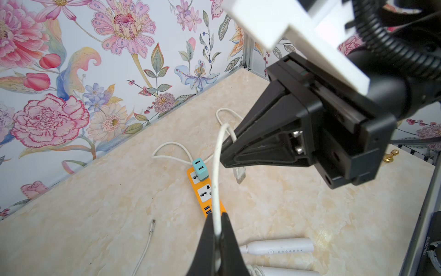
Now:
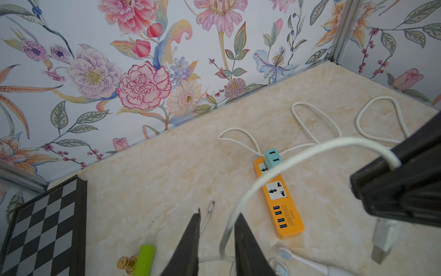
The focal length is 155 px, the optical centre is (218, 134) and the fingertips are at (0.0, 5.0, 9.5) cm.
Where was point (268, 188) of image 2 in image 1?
[199, 193]
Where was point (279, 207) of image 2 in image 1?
[209, 206]
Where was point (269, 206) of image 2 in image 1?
[202, 208]
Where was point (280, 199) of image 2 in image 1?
[209, 199]
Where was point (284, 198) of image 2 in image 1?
[212, 198]
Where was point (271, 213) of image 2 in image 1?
[204, 214]
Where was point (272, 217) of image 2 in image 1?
[205, 216]
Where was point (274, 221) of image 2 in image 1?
[206, 219]
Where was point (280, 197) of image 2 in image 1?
[209, 198]
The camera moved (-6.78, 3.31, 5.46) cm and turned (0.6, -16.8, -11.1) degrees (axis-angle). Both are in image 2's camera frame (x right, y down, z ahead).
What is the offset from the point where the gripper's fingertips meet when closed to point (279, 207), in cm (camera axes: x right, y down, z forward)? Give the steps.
Same point in image 1: (209, 206)
Lens distortion: small
Corrected for the turn = (209, 206) rotated by (-0.6, 16.8, 11.1) degrees = (241, 210)
Parallax in x = 241 - 279 = -38 px
Pixels from centre = 241 - 218 = 23 px
Depth = (focal length * move right - pixels from centre * move ahead) / parallax = (155 * (-6.78) - 23 * 5.46) / (-38) = (-1050.9 - 125.58) / (-38) = -1176.48 / (-38) = 31.0 cm
Right of the camera: about 12.4 cm
Down from the camera: about 13.7 cm
Offset = (right, down, depth) - fingertips = (12.4, 13.7, 31.0) - (0.0, 5.0, 9.5) = (12.4, 8.7, 21.5) cm
Is that point where the fingertips would close? no
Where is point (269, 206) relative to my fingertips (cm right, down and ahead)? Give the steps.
Same point in image 1: (202, 208)
Lens distortion: small
Corrected for the turn = (202, 208) rotated by (-0.6, 16.8, 11.1) degrees = (233, 210)
Parallax in x = 233 - 269 = -36 px
Pixels from centre = 233 - 218 = 15 px
Depth = (focal length * move right - pixels from centre * move ahead) / parallax = (155 * (-6.78) - 15 * 5.46) / (-36) = (-1050.9 - 81.9) / (-36) = -1132.8 / (-36) = 31.5 cm
Right of the camera: about 10.5 cm
Down from the camera: about 13.6 cm
Offset = (right, down, depth) - fingertips = (10.5, 13.6, 31.5) - (0.0, 5.0, 9.5) = (10.5, 8.6, 22.0) cm
Is that point where the fingertips would close? no
